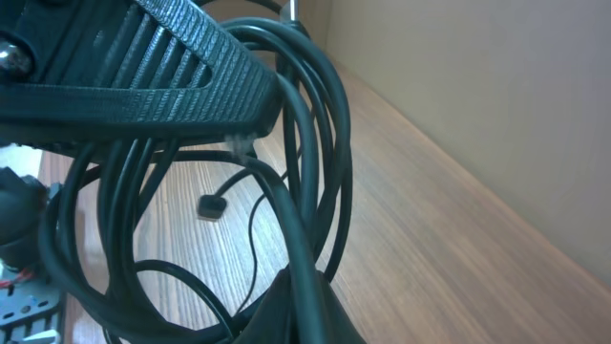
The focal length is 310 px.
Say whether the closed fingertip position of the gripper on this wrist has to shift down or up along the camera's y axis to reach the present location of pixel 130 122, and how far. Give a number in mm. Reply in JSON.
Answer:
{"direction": "up", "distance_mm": 47}

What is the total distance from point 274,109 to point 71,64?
54 mm

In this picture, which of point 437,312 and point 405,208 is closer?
point 437,312

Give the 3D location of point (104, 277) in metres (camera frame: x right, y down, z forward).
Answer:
(-0.284, 0.152, 0.440)

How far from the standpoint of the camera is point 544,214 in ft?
1.796

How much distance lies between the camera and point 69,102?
0.076 m

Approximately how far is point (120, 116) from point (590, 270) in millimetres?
689

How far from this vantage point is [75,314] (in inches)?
15.81

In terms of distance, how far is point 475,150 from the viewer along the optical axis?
0.641m

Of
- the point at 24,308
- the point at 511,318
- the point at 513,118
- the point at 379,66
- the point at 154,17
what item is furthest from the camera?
the point at 379,66

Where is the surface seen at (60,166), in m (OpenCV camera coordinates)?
(-0.464, -0.009, 0.588)

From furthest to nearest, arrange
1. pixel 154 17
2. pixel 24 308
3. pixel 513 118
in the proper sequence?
pixel 513 118, pixel 24 308, pixel 154 17

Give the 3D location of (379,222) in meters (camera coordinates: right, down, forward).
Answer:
(0.136, 0.089, 0.544)

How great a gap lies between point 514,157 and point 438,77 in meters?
0.228

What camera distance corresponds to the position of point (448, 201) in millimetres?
590

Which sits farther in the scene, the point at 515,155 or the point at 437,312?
the point at 515,155

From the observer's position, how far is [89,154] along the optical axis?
0.304 ft

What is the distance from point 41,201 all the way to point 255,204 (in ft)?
0.967

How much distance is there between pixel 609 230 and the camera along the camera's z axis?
0.469 metres

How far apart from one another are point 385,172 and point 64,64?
0.604m

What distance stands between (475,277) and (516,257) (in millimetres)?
94

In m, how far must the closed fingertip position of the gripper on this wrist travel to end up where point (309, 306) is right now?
0.031

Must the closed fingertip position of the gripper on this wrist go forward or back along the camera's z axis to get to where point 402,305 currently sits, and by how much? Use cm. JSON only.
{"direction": "forward", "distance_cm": 34.4}

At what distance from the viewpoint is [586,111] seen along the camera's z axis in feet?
1.500

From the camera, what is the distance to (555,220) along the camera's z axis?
0.535 metres

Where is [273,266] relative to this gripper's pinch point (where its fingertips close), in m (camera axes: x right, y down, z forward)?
(-0.044, 0.109, 0.376)

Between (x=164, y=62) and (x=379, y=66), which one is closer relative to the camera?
(x=164, y=62)
